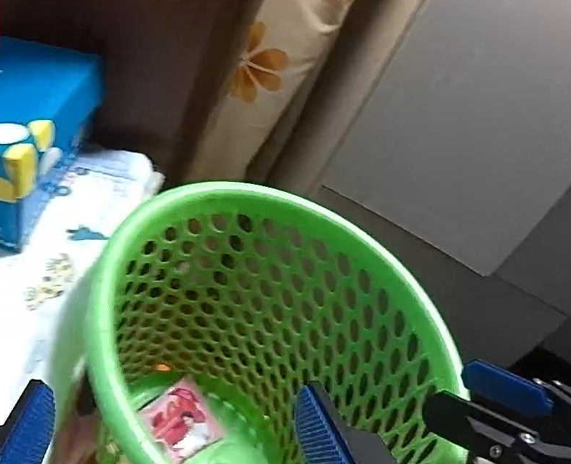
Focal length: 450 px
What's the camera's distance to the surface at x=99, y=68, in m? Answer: 0.314 m
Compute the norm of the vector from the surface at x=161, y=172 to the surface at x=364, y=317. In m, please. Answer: 0.224 m
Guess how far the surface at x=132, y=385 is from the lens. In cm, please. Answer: 41.1 cm
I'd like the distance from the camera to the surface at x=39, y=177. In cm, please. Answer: 23.9 cm
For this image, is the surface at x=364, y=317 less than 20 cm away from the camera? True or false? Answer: False
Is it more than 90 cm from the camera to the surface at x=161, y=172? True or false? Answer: False
